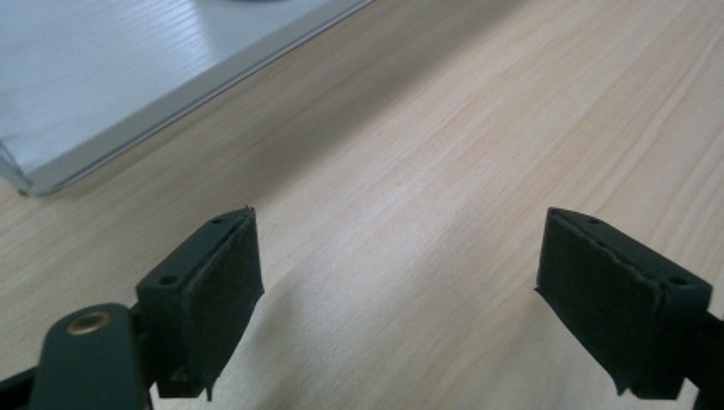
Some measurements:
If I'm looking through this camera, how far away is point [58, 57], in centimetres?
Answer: around 14.1 centimetres
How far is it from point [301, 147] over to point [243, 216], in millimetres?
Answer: around 62 millimetres
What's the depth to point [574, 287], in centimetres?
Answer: around 8.3 centimetres
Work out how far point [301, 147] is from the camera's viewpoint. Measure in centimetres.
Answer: around 14.6 centimetres
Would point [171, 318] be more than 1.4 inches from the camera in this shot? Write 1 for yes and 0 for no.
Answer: 1
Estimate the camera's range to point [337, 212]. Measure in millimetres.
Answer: around 134 millimetres
